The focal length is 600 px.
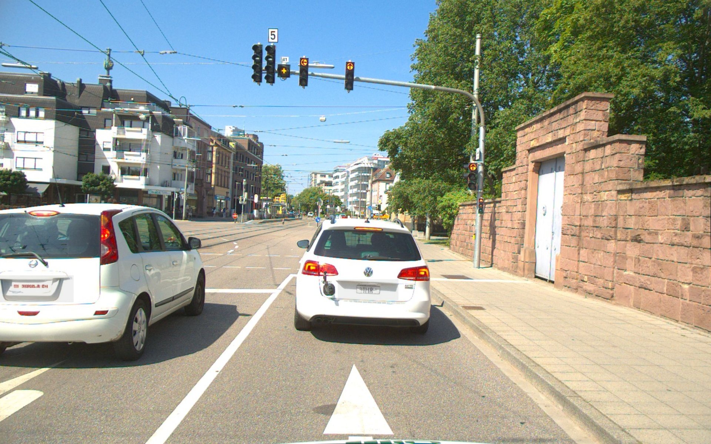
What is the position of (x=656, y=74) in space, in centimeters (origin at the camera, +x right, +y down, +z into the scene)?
(821, -383, 1662)

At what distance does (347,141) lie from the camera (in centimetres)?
6222

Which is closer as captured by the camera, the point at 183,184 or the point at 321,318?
the point at 321,318

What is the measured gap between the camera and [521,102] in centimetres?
2860

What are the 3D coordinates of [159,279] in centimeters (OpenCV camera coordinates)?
(-227, 65, 670)

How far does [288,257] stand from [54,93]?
65.5 meters

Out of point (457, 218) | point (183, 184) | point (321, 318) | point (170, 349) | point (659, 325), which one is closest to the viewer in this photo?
point (170, 349)

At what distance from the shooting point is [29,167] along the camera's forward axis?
67650mm

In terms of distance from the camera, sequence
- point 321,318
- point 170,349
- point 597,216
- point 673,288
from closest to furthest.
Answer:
point 170,349 → point 321,318 → point 673,288 → point 597,216

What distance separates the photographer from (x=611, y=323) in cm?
827

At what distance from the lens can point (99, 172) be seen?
7373 centimetres

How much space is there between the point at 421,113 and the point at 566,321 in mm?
22631

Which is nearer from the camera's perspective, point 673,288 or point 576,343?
point 576,343

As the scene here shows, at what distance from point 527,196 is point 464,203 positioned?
327 inches

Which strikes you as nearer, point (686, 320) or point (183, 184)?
point (686, 320)

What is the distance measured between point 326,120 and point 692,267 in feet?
129

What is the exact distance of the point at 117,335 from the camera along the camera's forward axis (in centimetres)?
573

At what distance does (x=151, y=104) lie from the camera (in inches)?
3101

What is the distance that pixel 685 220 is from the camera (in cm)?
853

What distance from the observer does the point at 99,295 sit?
230 inches

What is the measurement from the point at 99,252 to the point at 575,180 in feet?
31.9

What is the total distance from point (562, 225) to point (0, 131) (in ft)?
233

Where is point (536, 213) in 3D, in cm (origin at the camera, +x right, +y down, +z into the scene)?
(456, -13, 1560)
